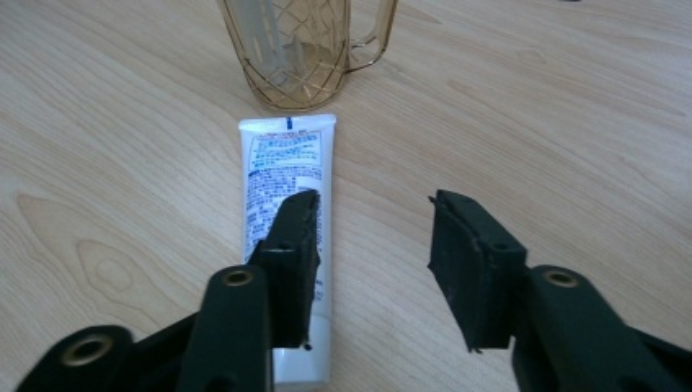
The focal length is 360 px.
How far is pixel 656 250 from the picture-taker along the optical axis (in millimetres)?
188

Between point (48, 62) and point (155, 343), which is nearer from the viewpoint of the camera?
point (155, 343)

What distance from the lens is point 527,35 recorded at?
0.882 feet

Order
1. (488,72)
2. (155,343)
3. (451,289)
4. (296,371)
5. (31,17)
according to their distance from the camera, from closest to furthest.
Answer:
(155,343), (451,289), (296,371), (488,72), (31,17)

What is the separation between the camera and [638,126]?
0.743 ft

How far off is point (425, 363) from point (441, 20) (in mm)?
248

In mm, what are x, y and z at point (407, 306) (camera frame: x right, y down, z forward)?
(31, 56, 179)

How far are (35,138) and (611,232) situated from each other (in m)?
0.361

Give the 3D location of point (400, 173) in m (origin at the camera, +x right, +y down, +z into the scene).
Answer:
(0.033, -0.013, 0.215)

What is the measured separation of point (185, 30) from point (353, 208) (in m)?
0.208

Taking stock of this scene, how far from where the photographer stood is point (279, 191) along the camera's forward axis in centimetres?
18.7

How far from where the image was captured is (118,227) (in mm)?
203

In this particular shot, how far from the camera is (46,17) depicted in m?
0.296

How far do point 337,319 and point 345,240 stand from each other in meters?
0.042

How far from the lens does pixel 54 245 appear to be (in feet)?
0.653

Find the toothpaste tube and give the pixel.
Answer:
(286, 188)

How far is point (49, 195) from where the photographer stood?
0.215 metres

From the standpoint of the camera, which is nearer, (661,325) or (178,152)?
(661,325)
